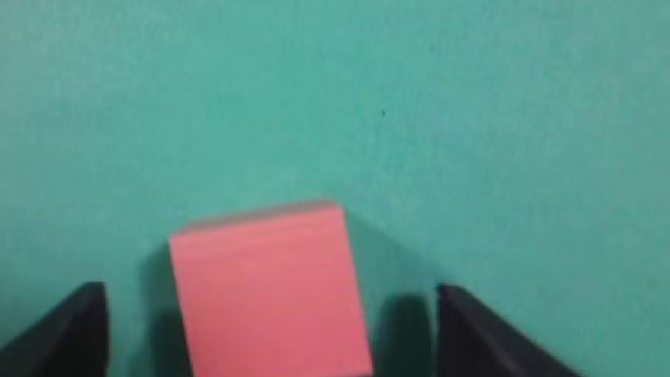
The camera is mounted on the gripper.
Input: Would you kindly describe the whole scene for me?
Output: A pinkish-red block with flat sides rests on a plain green surface, partly cut off by the bottom edge of the photo. Dark, blurry gripper fingers appear on either side of it, and there is a tiny dark speck on the surface above the block.
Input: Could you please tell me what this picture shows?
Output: The picture shows a pinkish-red block on a green surface, with dark gripper fingers visible at the lower left and lower right.
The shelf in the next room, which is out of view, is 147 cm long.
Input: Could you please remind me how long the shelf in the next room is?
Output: It is 147 cm long.
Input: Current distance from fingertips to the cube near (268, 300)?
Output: 0.012 m
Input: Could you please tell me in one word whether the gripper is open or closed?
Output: Open
